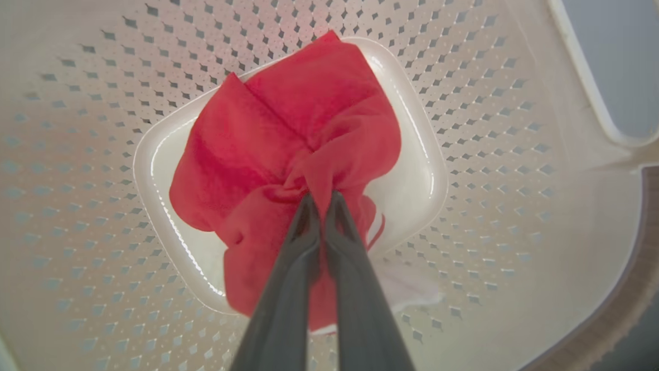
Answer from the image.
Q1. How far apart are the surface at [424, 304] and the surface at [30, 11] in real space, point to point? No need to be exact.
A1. Around 25 cm, point to point.

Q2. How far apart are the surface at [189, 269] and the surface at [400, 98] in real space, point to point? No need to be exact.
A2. Around 24 cm, point to point.

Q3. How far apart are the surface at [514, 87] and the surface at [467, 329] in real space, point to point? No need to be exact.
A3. Around 14 cm, point to point.

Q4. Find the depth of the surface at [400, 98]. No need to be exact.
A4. Somewhere near 25 cm.

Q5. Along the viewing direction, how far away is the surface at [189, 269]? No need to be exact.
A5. About 24 cm from the camera.

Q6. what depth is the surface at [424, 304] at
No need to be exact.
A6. Approximately 17 cm.

